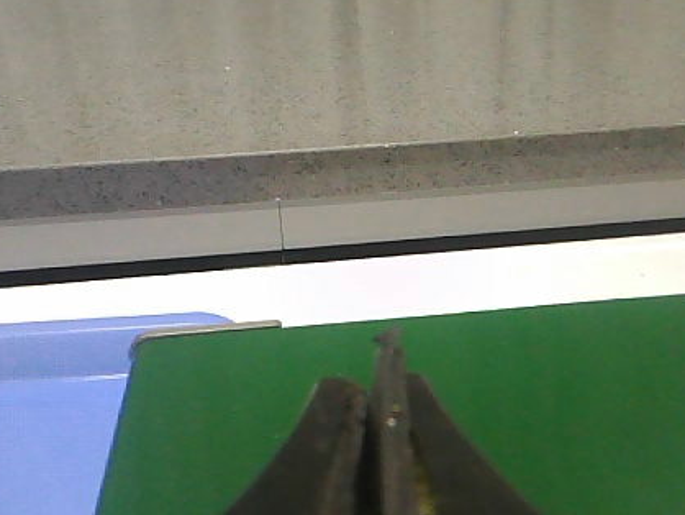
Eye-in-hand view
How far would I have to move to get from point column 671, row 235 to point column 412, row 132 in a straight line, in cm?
Looks like 21.8cm.
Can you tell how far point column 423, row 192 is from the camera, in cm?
Depth: 59.3cm.
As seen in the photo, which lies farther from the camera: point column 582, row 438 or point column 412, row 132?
Point column 412, row 132.
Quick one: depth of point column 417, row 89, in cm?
I'd estimate 66.1cm.
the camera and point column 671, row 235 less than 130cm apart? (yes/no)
yes
